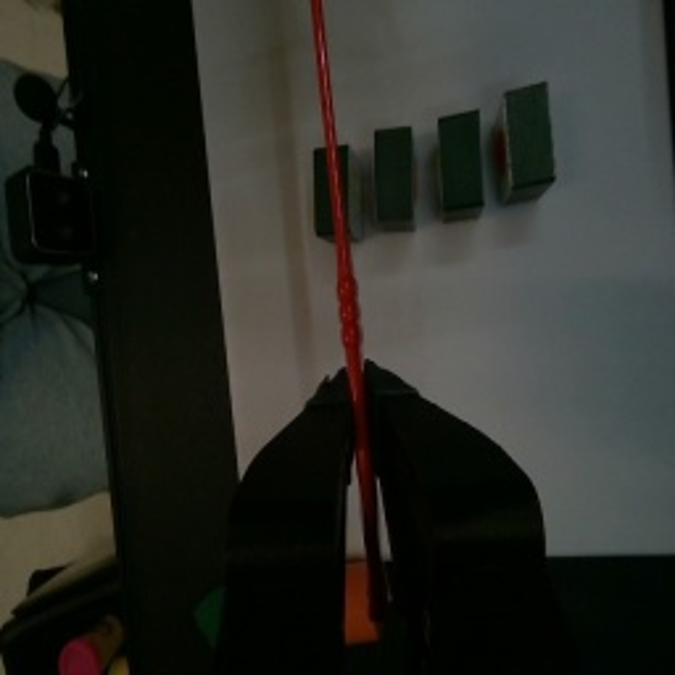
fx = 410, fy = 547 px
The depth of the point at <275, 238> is 11.1in.
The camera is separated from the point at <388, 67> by 10.2in.
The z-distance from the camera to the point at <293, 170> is 10.9in.
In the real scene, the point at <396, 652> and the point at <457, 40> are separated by 11.5in, point to point.
